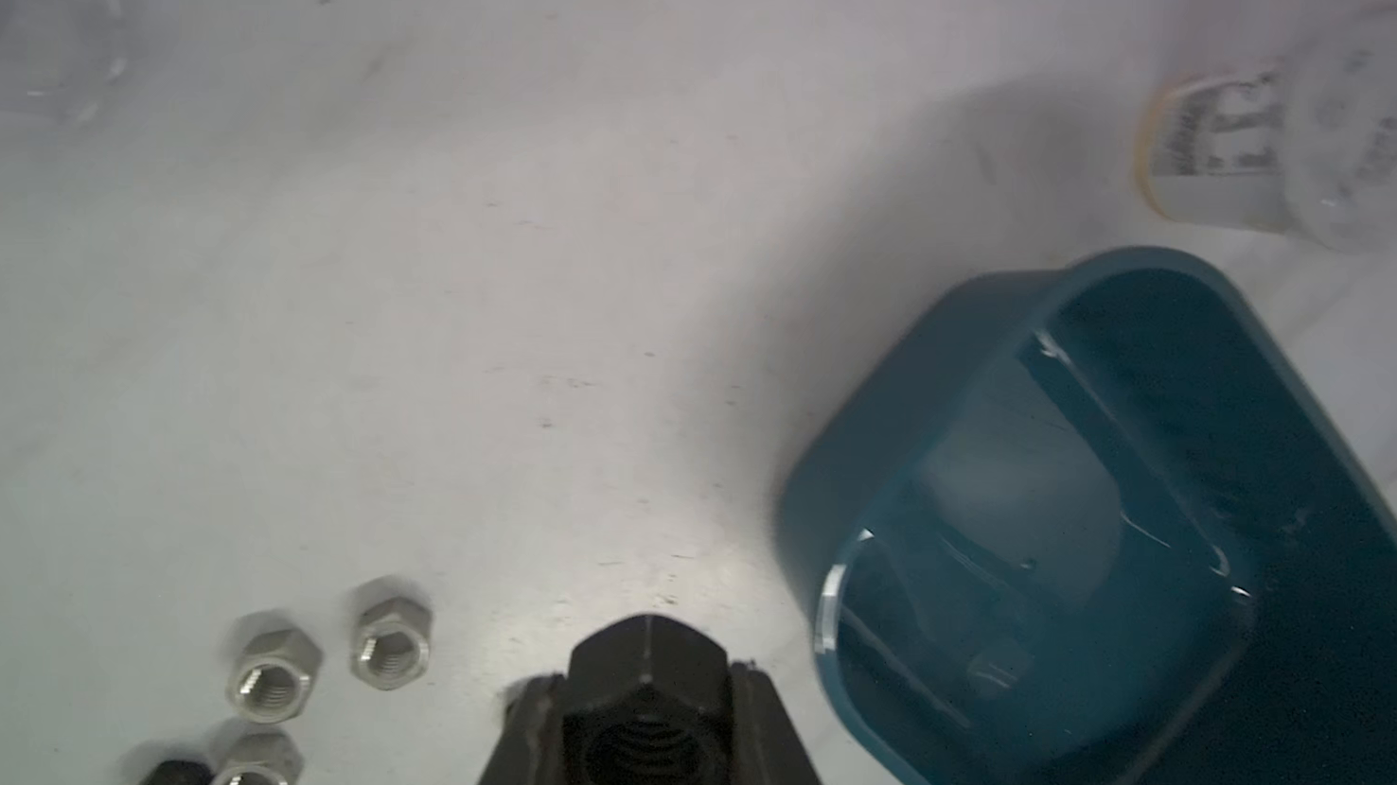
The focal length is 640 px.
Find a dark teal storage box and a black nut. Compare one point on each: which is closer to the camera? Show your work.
Dark teal storage box: pixel (1136, 625), depth ≈ 27.4 cm
Black nut: pixel (649, 672), depth ≈ 8.1 cm
Comparison: 8.1 < 27.4
Closer: black nut
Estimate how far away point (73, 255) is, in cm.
18.4
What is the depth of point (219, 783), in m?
0.211
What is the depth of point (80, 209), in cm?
18.3
